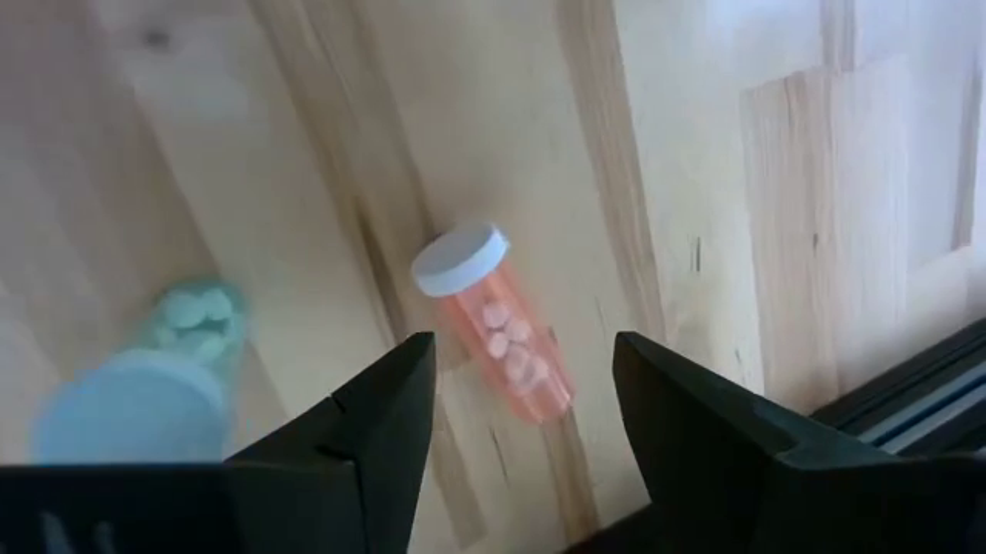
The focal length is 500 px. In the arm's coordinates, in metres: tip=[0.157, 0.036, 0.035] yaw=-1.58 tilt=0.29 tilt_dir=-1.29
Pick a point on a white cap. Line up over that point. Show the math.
White cap: at (459, 259)
Spot straight below the gripper: (476, 286)
Error right in the image ≈ -0.005 m
Error up in the image ≈ 0.008 m
Image right, in the arm's axes = (cos(yaw), sin(yaw)) = (cos(-1.58), sin(-1.58)) = (-0.009, -1.000)
Image up, in the arm's axes = (-sin(yaw), cos(yaw)) = (1.000, -0.009)
Move = error right * image right + error up * image up = -0.005 * (-0.009, -1.000) + 0.008 * (1.000, -0.009) = (0.008, 0.005) m
Goal = tip + move = (0.157, 0.036) + (0.008, 0.005) = (0.165, 0.041) m
Length of the move = sqrt(0.008^2 + 0.005^2) = 0.009 m
Lined up already (within 0.02 m)? 0.009 < 0.02, so yes
